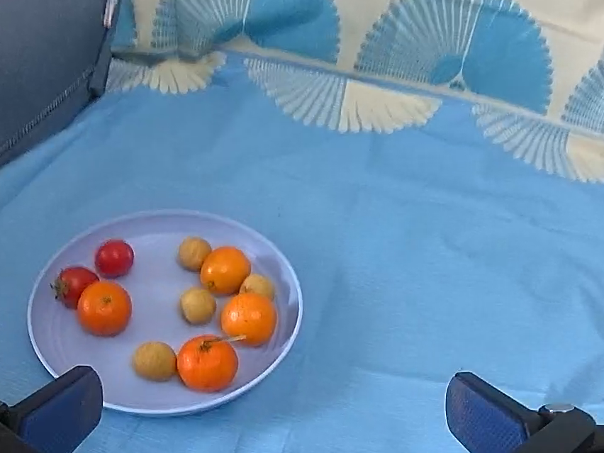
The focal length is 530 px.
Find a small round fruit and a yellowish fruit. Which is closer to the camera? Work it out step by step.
Small round fruit: at (105, 303), depth: about 34.8 cm
Yellowish fruit: at (196, 249), depth: about 40.7 cm
Comparison: 34.8 < 40.7
Closer: small round fruit
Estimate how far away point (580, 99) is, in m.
0.63
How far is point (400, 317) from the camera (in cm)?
39.4
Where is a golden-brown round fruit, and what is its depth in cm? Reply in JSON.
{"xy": [152, 361], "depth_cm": 32.8}
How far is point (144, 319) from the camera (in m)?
0.37
